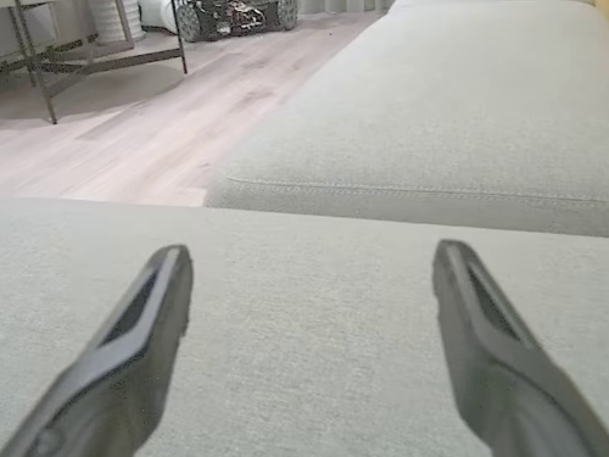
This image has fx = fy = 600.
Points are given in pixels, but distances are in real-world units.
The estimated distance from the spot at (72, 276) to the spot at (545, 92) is 63.4 centimetres.
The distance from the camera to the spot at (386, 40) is 117.2 centimetres.
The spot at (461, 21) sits 127.8 centimetres from the camera.
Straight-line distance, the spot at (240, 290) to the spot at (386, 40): 88.9 centimetres.
